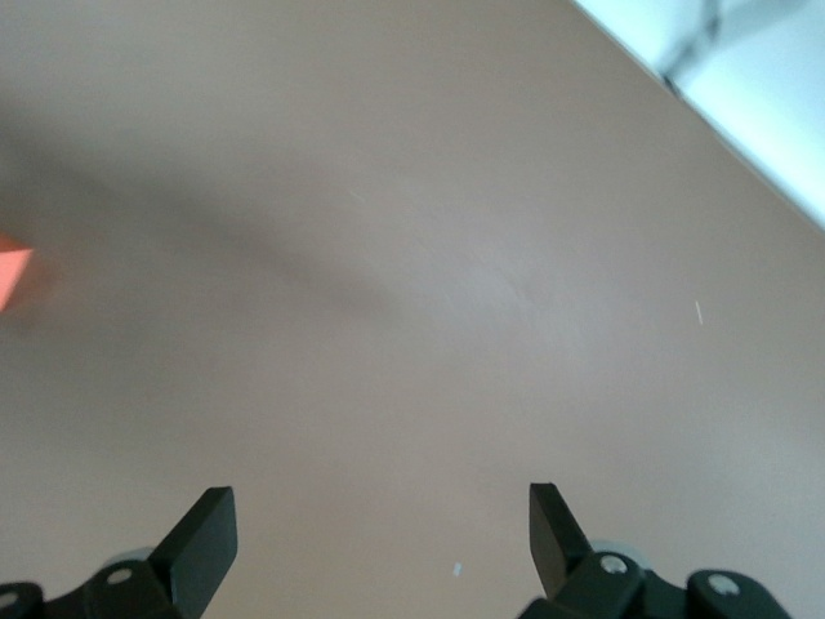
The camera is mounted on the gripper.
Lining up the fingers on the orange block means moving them 0.311 meters to the left and 0.078 meters up.
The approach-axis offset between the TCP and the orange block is 0.250 meters.
